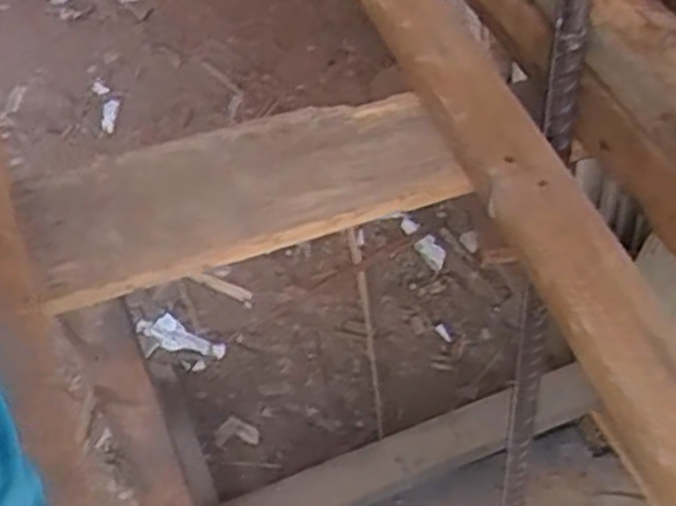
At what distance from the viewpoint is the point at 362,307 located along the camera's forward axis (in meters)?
1.46

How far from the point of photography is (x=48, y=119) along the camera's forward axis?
1.77m

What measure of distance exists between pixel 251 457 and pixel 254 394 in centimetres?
12.5

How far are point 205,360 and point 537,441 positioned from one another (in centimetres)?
56.0

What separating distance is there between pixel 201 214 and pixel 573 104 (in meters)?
0.30

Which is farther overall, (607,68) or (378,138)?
(378,138)

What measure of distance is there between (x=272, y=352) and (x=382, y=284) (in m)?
0.24

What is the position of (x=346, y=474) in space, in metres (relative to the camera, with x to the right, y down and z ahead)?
(0.012, 0.325, 1.207)

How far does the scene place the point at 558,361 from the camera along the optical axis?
1.29 m

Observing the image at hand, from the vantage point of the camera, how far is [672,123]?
0.56m

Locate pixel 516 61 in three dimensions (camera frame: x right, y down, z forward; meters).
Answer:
(0.154, -0.165, 0.710)

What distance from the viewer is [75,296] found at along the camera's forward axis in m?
0.59

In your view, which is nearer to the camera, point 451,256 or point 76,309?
point 76,309

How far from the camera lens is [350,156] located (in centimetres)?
68.5

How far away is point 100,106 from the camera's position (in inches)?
67.50

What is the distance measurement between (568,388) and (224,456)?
21.72 inches

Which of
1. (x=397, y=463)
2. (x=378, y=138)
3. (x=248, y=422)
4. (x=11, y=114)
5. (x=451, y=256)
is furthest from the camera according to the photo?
(x=11, y=114)

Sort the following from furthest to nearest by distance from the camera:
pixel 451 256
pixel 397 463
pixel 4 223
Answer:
pixel 451 256 > pixel 397 463 > pixel 4 223

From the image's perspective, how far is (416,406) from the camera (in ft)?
4.59

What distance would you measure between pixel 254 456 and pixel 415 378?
1.038 feet

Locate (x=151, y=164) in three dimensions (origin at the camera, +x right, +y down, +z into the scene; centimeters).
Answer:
(-15.3, -7.3, 67.4)

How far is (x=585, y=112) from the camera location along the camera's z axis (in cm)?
63.3

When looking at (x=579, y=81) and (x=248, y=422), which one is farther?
(x=248, y=422)
